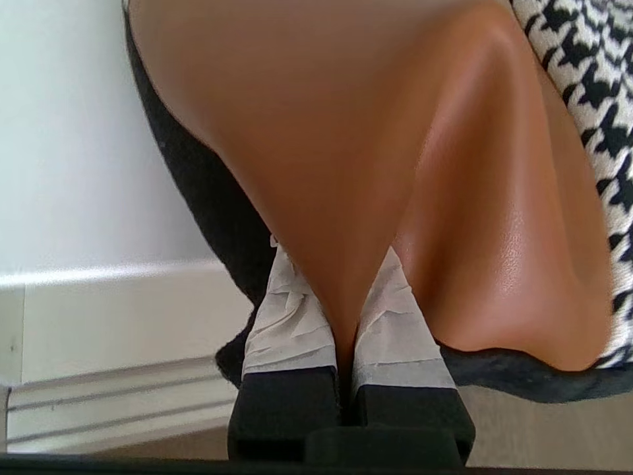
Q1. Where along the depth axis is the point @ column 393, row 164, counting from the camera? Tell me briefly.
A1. Its depth is about 12.5cm.

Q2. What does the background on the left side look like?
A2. A pale wall with white baseboard trim

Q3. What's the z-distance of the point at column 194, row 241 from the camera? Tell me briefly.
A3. 27.9cm from the camera.

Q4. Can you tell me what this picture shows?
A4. A gripper with pale tape wrapped around its fingers pinches a smooth brown leather-like material, with dark fabric and a black-and-white houndstooth pattern beside it.

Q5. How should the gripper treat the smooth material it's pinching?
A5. Hold it gently to avoid creasing it

